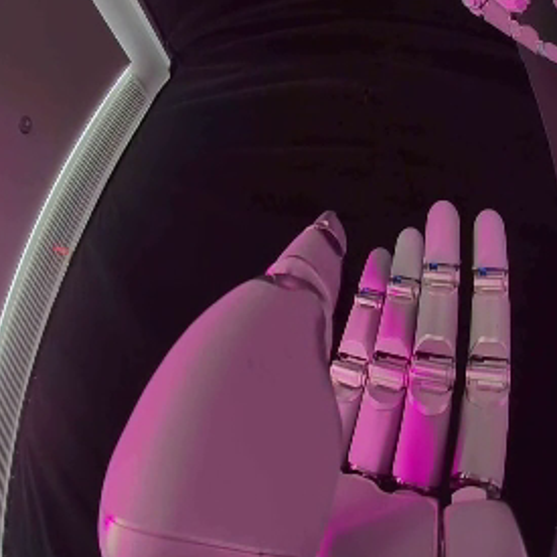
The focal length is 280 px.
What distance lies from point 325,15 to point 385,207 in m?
0.85

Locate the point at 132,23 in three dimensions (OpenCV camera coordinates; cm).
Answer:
(-80.5, -113.9, 119.0)

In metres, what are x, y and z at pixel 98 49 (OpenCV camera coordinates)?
(-0.928, -0.960, 1.095)

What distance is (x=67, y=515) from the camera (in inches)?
27.54

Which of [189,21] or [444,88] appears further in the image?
[189,21]

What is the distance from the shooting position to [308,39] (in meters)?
1.02

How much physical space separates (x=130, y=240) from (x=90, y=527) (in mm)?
859

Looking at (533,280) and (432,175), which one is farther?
(432,175)

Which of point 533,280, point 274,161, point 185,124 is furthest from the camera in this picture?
point 185,124

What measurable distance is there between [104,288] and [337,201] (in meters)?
0.90

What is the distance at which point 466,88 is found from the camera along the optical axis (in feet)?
2.38

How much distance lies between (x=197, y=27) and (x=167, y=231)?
102.3 cm

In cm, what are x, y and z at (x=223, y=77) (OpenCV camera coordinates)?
(-25.9, -75.5, 118.0)

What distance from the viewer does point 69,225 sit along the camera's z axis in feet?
3.75

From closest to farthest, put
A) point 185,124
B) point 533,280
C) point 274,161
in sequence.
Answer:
point 533,280
point 274,161
point 185,124

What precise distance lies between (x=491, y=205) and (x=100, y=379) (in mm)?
1284

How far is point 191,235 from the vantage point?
0.89m

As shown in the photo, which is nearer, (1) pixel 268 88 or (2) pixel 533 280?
(2) pixel 533 280

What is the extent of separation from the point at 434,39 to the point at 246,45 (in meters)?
0.84

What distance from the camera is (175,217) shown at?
0.95m

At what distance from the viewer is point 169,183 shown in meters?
1.04

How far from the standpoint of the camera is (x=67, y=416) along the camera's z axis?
0.85 meters

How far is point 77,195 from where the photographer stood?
1.15m
